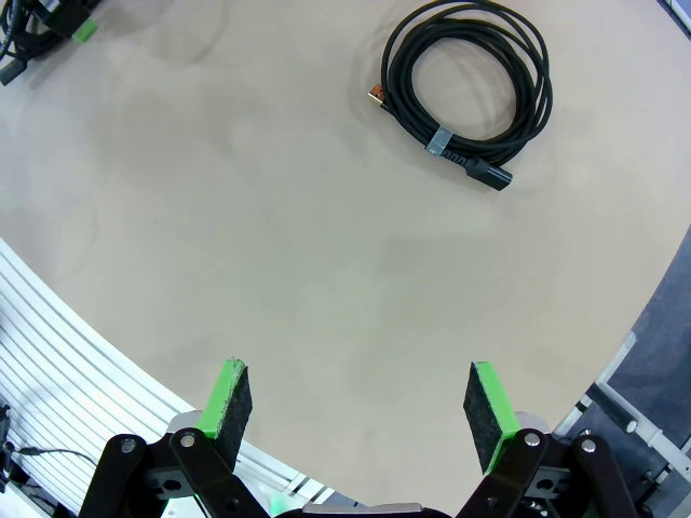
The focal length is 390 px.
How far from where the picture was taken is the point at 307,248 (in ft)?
0.947

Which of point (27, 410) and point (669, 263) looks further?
point (27, 410)

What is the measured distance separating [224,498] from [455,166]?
0.264 meters

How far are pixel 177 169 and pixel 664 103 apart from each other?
0.447 m

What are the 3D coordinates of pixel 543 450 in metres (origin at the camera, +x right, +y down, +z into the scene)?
(0.050, 0.047, 0.083)

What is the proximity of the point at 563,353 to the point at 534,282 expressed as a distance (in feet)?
0.251

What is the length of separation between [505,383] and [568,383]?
68 millimetres

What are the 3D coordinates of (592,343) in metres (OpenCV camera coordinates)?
(0.225, 0.069, 0.305)

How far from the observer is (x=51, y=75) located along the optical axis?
0.843ft

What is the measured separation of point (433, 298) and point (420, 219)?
0.202ft

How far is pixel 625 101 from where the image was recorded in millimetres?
263

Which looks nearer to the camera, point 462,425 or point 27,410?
point 462,425

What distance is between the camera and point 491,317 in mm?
299

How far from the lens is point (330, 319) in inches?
11.76

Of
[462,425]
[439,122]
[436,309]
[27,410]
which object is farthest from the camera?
[27,410]

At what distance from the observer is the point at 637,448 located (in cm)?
141.0

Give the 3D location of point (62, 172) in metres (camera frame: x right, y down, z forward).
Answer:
(-0.253, -0.085, 0.275)

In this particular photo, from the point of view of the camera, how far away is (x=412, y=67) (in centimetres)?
26.3

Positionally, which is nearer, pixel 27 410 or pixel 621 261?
pixel 621 261

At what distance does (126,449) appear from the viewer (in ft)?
0.270

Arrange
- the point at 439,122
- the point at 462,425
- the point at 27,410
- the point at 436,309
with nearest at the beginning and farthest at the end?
the point at 439,122
the point at 436,309
the point at 462,425
the point at 27,410

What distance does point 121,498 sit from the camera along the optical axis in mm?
68

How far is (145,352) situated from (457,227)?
0.918 feet
